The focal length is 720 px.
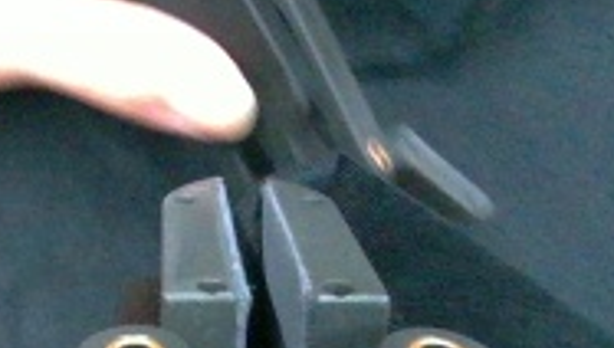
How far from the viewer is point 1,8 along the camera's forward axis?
0.478 ft

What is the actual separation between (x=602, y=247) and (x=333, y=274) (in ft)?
0.519

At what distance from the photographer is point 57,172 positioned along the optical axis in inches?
7.87

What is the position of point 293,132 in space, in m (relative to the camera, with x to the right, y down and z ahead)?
(-0.004, -0.009, 0.157)

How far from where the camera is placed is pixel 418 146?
0.177 meters

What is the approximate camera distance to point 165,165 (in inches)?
8.20

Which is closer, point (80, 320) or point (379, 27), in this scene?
point (80, 320)

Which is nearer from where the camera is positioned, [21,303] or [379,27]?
[21,303]

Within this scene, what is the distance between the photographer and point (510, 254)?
0.213m

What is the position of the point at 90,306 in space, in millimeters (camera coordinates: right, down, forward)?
(-57, 35, 181)

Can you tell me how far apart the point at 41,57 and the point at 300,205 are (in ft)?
0.250

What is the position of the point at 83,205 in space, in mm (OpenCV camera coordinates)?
(-64, 9, 196)

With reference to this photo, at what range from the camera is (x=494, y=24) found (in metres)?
0.258

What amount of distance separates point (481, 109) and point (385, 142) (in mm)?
80

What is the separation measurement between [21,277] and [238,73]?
0.278 feet

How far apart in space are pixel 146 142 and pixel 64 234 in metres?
0.038

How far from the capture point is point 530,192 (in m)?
0.225

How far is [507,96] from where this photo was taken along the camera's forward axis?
0.243m

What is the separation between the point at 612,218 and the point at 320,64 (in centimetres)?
11.5

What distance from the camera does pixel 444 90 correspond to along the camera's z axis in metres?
0.240
